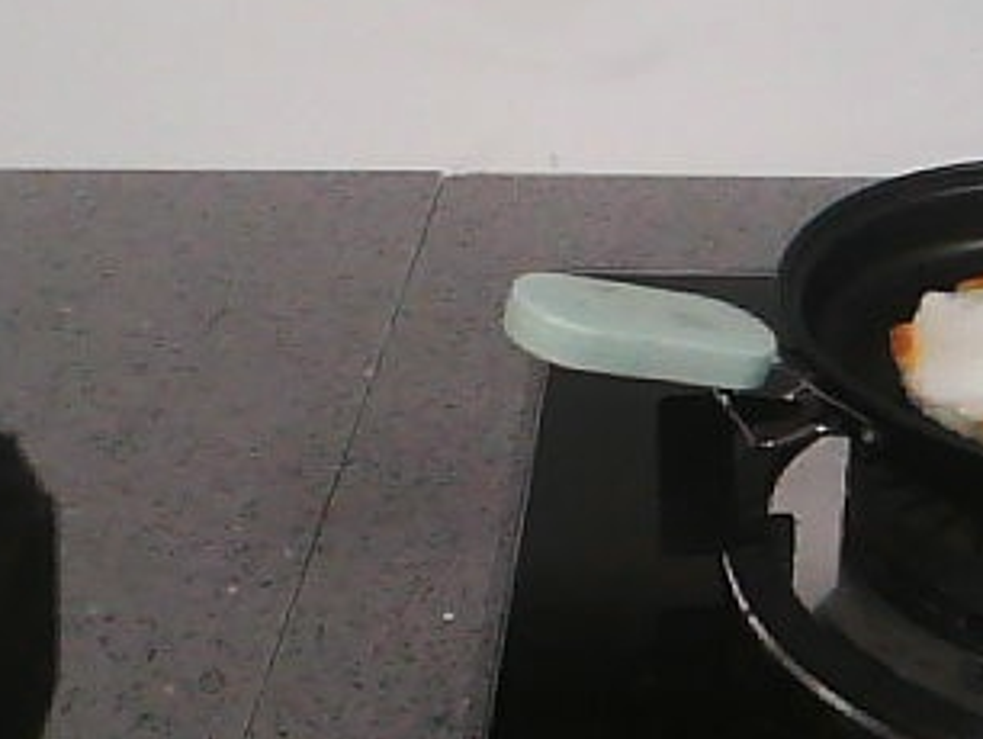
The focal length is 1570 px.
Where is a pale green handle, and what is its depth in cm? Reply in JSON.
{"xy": [579, 326], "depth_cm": 33.9}
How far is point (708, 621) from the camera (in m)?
0.42
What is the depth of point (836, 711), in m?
0.39
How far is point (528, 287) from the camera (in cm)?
35.1
